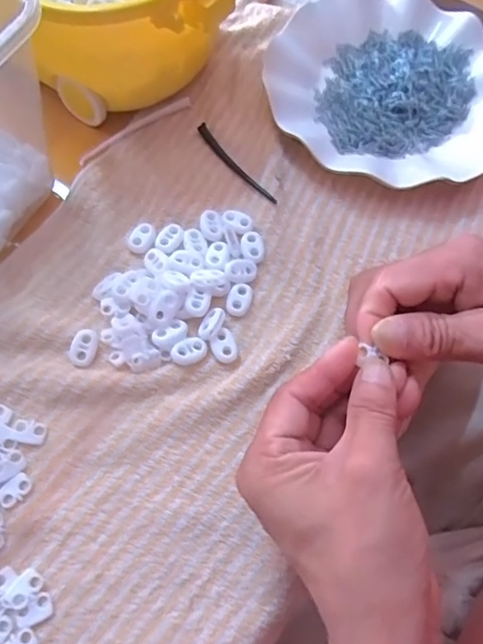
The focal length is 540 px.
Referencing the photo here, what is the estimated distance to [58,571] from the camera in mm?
284

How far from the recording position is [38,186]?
339 millimetres

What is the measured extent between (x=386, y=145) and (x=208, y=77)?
0.145m

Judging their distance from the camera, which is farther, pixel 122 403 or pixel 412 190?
pixel 412 190

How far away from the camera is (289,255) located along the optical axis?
0.359 metres

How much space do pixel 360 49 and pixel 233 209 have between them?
17.3 centimetres

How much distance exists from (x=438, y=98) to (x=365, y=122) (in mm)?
62

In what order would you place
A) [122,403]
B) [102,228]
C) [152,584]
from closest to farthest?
[152,584]
[122,403]
[102,228]

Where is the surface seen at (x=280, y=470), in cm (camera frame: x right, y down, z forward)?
(1.7, 6.5, 24.4)

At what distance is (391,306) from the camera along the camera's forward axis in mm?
277

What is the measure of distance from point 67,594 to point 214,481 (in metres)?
0.092

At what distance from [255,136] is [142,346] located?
0.189 metres

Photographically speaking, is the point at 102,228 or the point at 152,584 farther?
the point at 102,228

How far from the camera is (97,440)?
310 millimetres

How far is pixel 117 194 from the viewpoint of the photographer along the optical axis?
36.7cm

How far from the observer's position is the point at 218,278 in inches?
13.19

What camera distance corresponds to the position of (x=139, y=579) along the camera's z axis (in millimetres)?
285

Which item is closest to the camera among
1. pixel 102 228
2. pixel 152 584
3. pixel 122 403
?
pixel 152 584

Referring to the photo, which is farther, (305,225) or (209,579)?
(305,225)

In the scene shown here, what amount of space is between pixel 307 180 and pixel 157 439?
0.673 ft

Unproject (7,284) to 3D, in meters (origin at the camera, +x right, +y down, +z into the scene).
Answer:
(-0.150, -0.025, 0.342)

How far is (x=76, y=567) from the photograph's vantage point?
28.6 centimetres

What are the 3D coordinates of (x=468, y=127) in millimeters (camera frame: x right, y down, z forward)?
(165, -142, 395)
